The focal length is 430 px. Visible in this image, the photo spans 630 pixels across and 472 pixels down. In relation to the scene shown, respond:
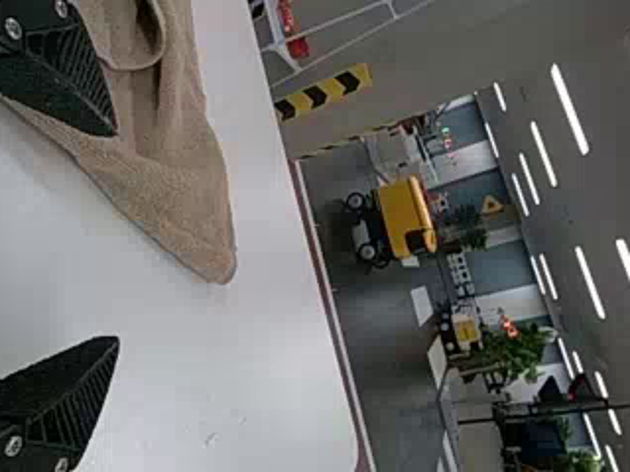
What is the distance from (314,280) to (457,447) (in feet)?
22.033

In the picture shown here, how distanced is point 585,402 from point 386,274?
2962mm

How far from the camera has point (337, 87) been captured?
2302 millimetres

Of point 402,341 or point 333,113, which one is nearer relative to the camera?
point 333,113

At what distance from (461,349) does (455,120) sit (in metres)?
7.785

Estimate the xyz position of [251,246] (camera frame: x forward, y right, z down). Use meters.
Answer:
(0.492, -0.075, 0.013)

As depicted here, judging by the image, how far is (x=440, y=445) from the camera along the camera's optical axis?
542.7cm

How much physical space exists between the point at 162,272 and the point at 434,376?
22.382 feet

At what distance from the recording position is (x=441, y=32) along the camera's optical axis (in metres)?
2.110

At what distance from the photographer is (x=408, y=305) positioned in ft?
20.466

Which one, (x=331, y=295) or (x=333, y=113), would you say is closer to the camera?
(x=333, y=113)

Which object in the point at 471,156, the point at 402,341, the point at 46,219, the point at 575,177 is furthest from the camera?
the point at 471,156

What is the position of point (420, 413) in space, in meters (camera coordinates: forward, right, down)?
(4.979, 1.194, 2.040)

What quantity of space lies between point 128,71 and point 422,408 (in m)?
5.463

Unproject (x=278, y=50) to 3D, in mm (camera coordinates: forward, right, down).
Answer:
(2064, -180, -907)

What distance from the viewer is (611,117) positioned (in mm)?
4718

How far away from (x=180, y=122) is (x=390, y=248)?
4066 mm

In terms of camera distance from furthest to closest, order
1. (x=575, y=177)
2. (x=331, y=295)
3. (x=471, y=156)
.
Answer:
(x=471, y=156)
(x=575, y=177)
(x=331, y=295)

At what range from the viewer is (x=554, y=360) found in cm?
1345.9

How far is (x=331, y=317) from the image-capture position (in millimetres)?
3152

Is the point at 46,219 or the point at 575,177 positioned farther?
the point at 575,177

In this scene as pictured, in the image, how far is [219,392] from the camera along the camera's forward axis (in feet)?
1.180

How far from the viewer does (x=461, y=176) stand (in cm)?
1371.7
